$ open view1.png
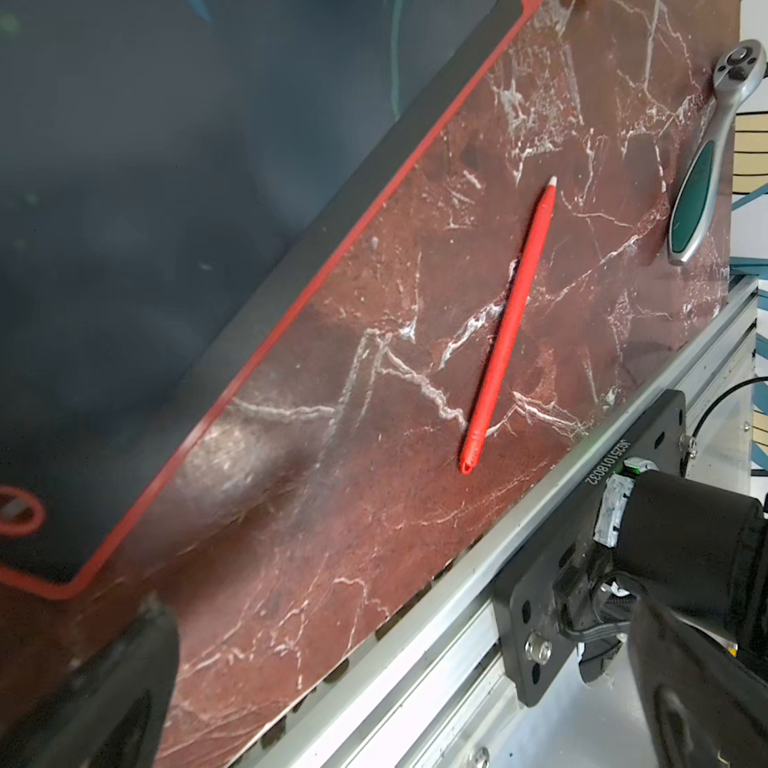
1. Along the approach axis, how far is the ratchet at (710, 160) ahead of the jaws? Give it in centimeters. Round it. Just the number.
23
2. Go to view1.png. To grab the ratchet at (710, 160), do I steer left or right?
right
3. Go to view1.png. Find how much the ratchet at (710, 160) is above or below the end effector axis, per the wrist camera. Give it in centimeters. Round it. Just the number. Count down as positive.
-7
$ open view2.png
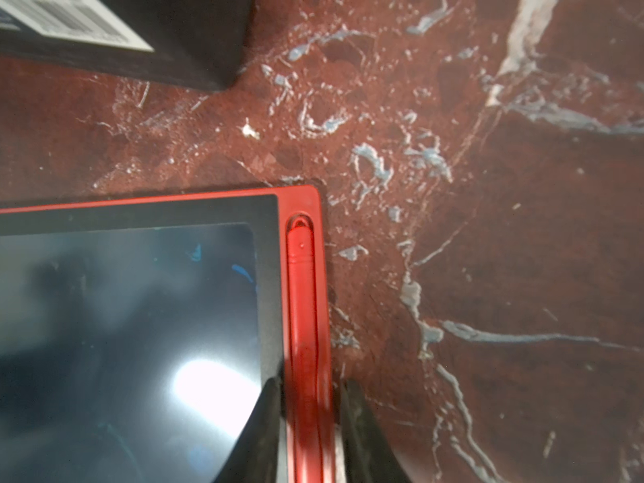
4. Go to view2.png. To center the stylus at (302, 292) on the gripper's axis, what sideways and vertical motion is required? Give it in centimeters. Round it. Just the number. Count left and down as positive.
(0, -3)
